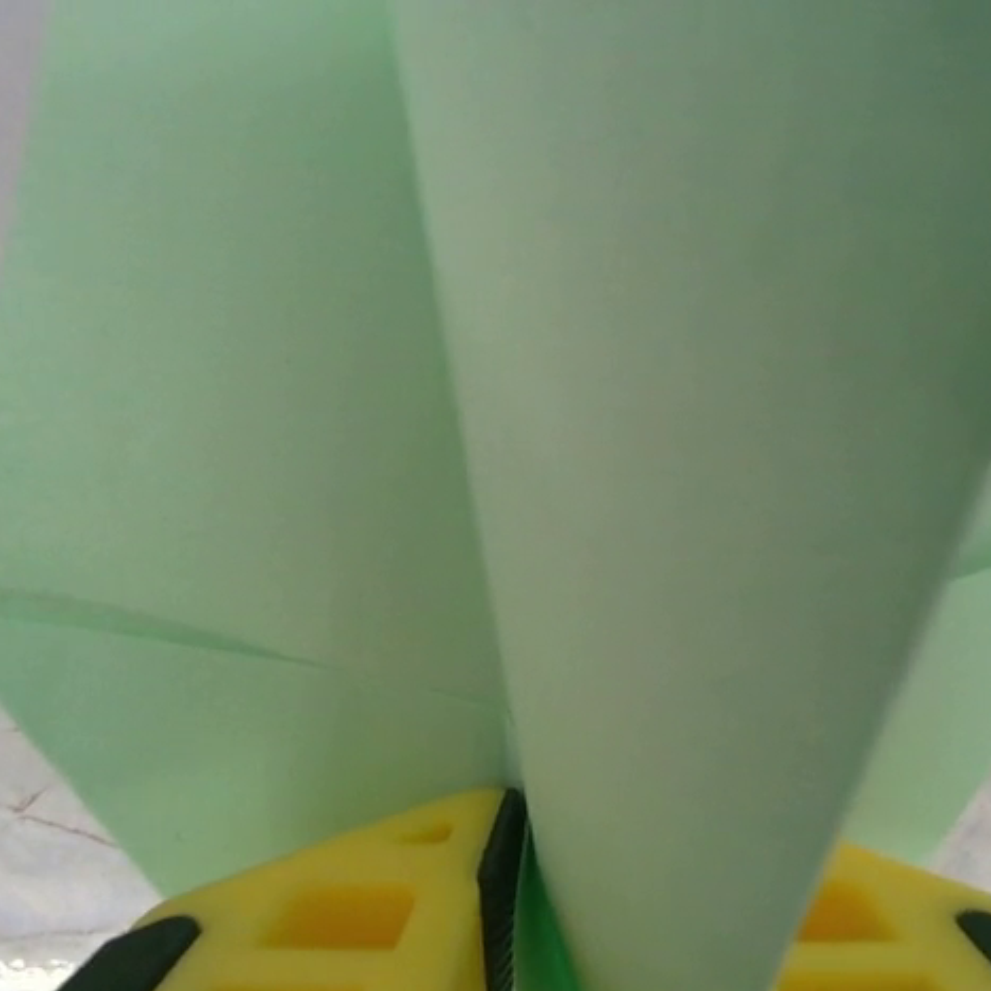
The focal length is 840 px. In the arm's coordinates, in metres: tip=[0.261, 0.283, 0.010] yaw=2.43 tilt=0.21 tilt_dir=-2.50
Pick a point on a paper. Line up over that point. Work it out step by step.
Paper: at (240, 255)
Spot straight below the gripper: (572, 826)
Gap right in the image ≈ -0.029 m
Gap up in the image ≈ 0.062 m
Image right, in the arm's axes = (cos(yaw), sin(yaw)) = (cos(2.43), sin(2.43)) = (-0.757, 0.653)
Image up, in the arm's axes = (-sin(yaw), cos(yaw)) = (-0.653, -0.757)
Move = gap right * image right + gap up * image up = -0.029 * (-0.757, 0.653) + 0.062 * (-0.653, -0.757) = (-0.019, -0.066) m
Goal = tip + move = (0.261, 0.283) + (-0.019, -0.066) = (0.242, 0.217) m
Distance to move = sqrt((-0.019)^2 + (-0.066)^2) = 0.069 m
Lined up before moving (within 0.02 m)? 0.069 >= 0.02, so no
